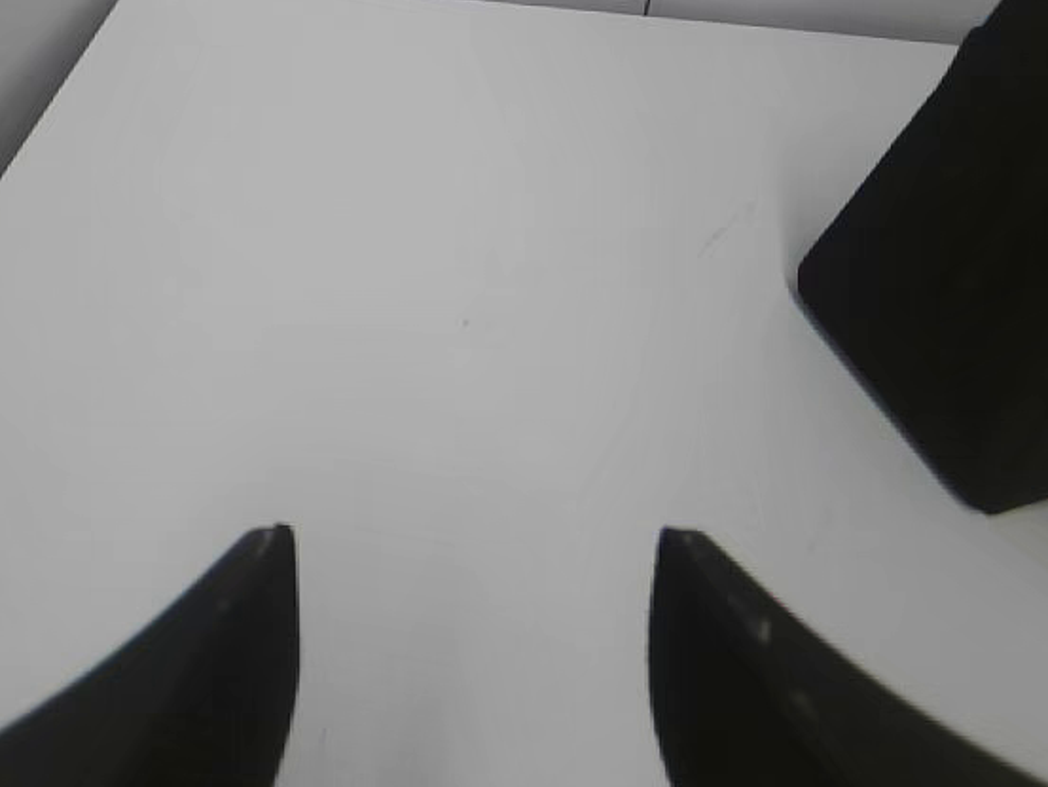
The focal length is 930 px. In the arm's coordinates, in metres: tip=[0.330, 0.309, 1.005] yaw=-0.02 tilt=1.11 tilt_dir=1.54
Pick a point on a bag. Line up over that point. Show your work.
Bag: at (957, 285)
Where the gripper would land: below the image
Error right in the image: about 0.213 m
Error up in the image: about 0.230 m
Image right, in the arm's axes = (cos(yaw), sin(yaw)) = (cos(-0.02), sin(-0.02)) = (1.000, -0.020)
Image up, in the arm's axes = (-sin(yaw), cos(yaw)) = (0.020, 1.000)
Move = error right * image right + error up * image up = 0.213 * (1.000, -0.020) + 0.230 * (0.020, 1.000) = (0.218, 0.226) m
Target = tip + move = (0.330, 0.309) + (0.218, 0.226) = (0.548, 0.535) m
Length of the move = sqrt(0.218^2 + 0.226^2) = 0.314 m
Already lined up (within 0.02 m)? 0.314 >= 0.02, so no
